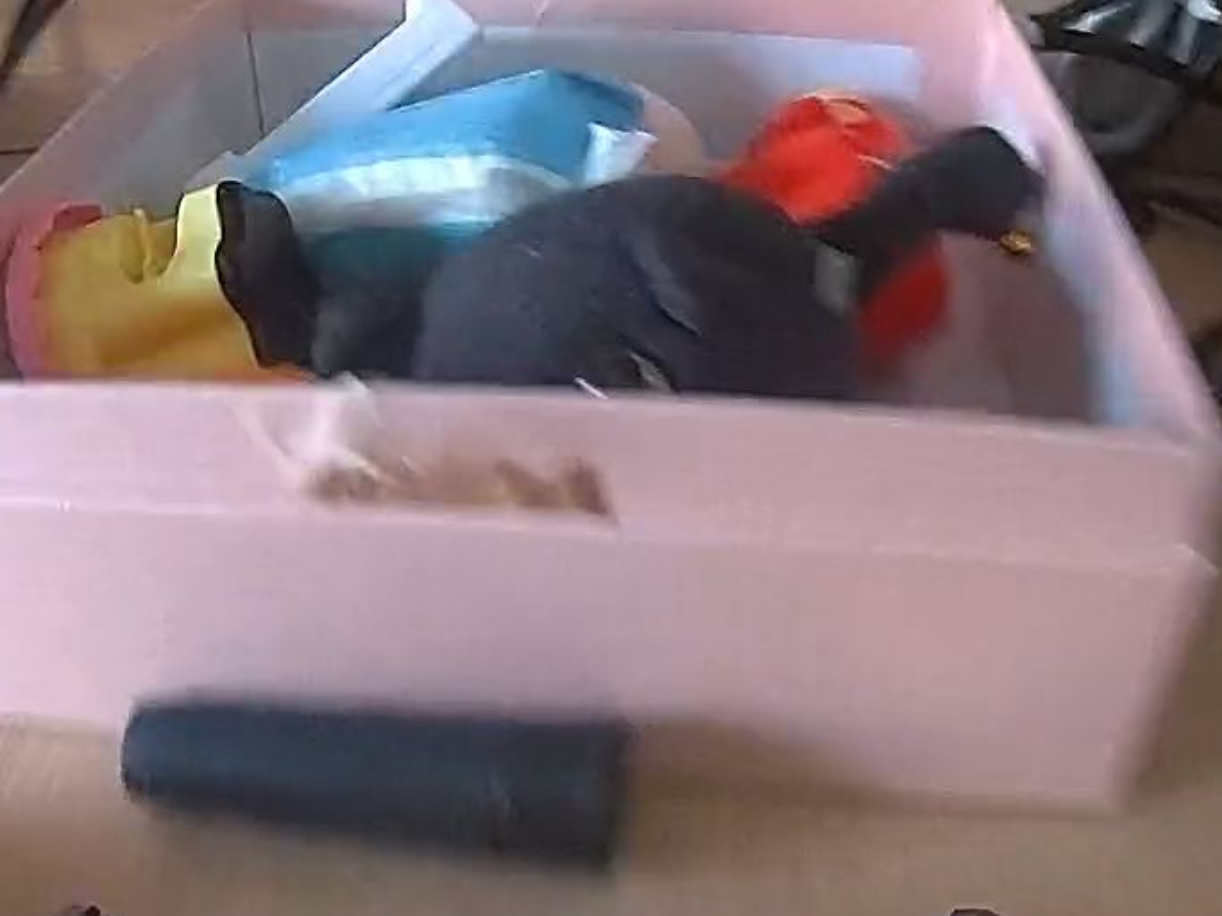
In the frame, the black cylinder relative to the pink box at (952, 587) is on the left.
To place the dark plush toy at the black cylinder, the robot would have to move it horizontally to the left in the image.
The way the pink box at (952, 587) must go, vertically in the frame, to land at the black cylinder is down.
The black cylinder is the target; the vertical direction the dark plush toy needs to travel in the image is down.
